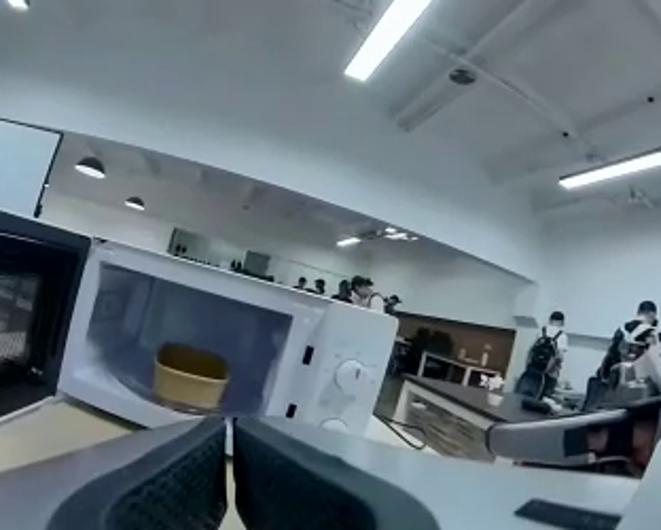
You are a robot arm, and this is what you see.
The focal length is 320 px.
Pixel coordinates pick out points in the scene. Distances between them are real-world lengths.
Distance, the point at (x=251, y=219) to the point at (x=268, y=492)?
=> 4.17 m
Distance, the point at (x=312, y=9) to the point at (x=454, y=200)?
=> 2.63 m
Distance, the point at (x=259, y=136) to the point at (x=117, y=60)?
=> 1.90 m
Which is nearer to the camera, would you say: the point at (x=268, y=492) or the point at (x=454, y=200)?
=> the point at (x=268, y=492)
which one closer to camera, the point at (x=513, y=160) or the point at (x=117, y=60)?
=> the point at (x=117, y=60)
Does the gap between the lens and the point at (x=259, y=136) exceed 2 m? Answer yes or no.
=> yes
